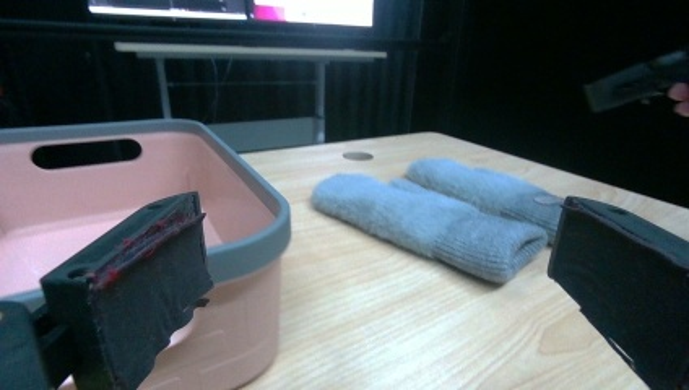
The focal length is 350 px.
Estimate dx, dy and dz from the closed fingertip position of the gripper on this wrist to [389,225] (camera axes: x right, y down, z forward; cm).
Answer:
(3.0, 2.1, 20.1)

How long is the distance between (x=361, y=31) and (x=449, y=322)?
1.597m

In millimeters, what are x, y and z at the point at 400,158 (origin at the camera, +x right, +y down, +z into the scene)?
(93, -58, 569)

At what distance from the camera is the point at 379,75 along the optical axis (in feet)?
6.716

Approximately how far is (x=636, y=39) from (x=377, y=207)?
2.673 ft

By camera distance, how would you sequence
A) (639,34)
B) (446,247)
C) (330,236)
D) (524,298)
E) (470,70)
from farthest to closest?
(470,70) > (639,34) > (330,236) > (446,247) > (524,298)

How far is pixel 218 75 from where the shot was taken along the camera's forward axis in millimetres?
1576

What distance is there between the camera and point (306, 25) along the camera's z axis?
57.98 inches

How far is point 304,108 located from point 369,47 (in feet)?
1.916

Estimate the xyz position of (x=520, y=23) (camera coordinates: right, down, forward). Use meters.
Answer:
(0.520, -0.500, 1.019)

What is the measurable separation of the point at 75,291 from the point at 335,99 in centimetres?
196.9

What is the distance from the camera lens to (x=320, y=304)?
9.50 inches

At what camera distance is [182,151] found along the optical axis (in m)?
0.353

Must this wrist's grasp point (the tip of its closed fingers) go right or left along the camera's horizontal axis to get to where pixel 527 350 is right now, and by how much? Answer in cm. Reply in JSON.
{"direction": "right", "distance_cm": 10.0}

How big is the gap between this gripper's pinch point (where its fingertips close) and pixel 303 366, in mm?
124

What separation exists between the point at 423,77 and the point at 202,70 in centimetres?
95.8

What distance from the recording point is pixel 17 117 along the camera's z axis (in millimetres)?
1261

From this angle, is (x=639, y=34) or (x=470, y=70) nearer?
(x=639, y=34)

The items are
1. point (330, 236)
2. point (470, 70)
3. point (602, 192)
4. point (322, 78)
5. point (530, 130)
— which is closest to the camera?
point (330, 236)

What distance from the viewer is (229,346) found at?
0.163 meters

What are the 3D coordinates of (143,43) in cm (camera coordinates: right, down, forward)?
(-59.6, -45.4, 104.5)

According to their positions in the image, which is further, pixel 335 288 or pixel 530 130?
pixel 530 130

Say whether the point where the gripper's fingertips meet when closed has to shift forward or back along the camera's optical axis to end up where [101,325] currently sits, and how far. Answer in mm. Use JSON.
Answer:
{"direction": "back", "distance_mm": 58}

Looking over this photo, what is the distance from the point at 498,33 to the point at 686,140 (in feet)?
1.999

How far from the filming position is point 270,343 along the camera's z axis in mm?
184

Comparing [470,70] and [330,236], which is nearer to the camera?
[330,236]

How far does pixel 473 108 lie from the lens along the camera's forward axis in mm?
1230
